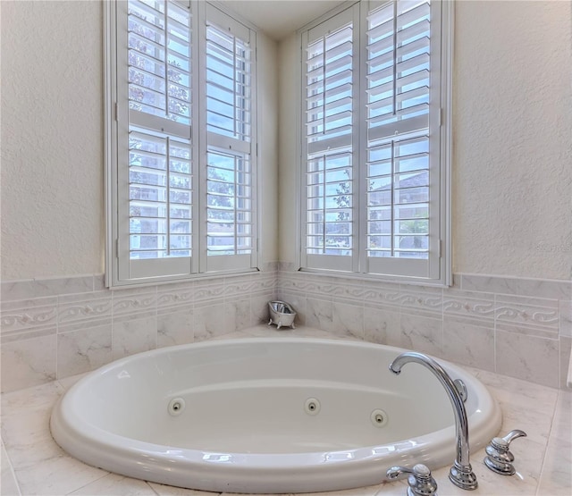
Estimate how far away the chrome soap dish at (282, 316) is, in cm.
225.8
